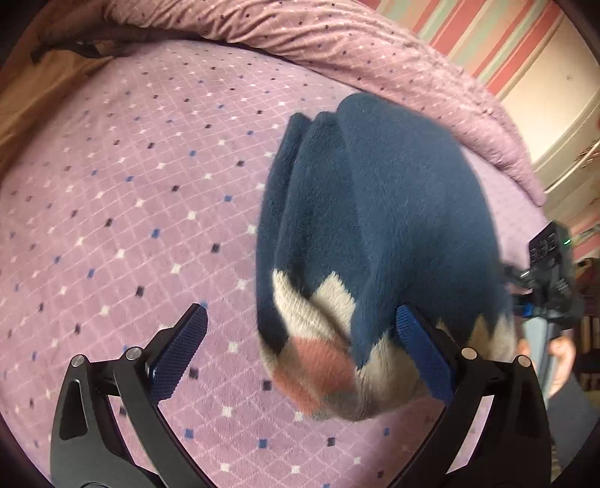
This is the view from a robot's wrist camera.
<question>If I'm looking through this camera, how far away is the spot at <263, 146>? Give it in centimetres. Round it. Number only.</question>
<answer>24</answer>
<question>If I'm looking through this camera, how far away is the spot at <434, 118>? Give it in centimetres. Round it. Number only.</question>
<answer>42</answer>
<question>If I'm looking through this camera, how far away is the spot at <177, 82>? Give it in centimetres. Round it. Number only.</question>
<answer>25</answer>
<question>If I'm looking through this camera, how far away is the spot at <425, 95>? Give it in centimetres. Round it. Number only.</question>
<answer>39</answer>
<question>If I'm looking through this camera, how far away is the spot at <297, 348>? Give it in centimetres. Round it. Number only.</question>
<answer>13</answer>
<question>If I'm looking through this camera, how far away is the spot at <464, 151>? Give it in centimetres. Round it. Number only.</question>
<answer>47</answer>
